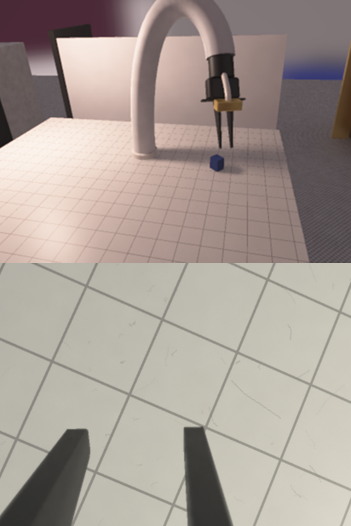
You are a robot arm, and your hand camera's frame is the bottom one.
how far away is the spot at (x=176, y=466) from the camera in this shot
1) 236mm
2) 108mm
1
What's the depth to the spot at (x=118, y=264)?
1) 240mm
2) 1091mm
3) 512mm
1
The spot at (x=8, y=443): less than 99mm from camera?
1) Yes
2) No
2
